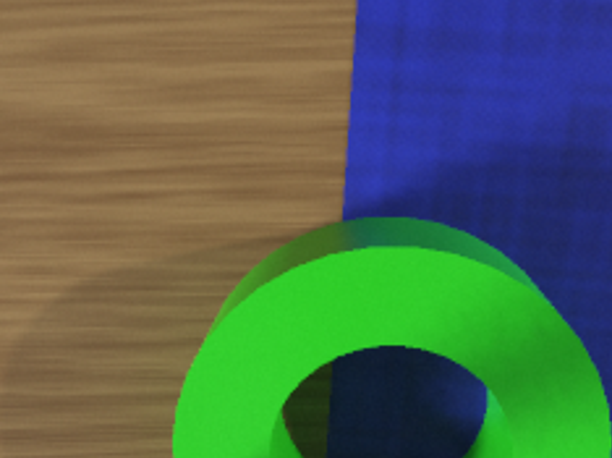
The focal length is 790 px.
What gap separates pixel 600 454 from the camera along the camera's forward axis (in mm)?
100

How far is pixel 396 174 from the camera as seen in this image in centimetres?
11.3

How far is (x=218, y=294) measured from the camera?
118 mm

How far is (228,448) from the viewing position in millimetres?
102

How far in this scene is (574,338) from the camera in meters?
0.10

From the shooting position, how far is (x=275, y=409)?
0.10 meters

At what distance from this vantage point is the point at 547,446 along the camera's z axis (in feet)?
0.33
